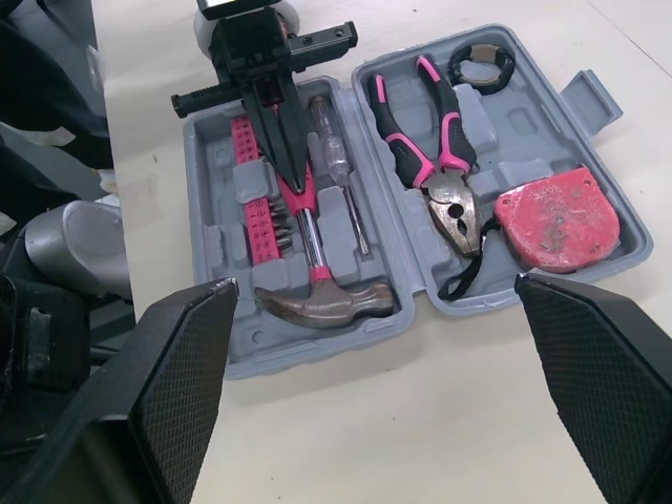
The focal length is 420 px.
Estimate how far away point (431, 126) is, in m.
0.279
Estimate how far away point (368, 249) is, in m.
0.244
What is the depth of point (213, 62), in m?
0.255
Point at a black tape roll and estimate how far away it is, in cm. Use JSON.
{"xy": [480, 64], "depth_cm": 30.1}
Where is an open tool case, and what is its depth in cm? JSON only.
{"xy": [215, 253], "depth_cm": 25.8}
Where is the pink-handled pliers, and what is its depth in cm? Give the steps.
Pixel: (441, 159)
Opposite edges: (399, 175), (471, 146)
Span in the image = sqrt((471 - 399)^2 + (175 - 146)^2) = 78 px
Actual span: about 4.8 cm
Distance from the camera = focal length * actual span / span in the image = 420 * 4.8 / 78 = 25.8 cm
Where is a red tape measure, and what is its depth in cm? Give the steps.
Pixel: (553, 222)
Opposite edges: (509, 245), (609, 203)
Span in the image = sqrt((609 - 509)^2 + (245 - 203)^2) = 108 px
Actual span: about 6.0 cm
Distance from the camera = focal length * actual span / span in the image = 420 * 6.0 / 108 = 23.3 cm
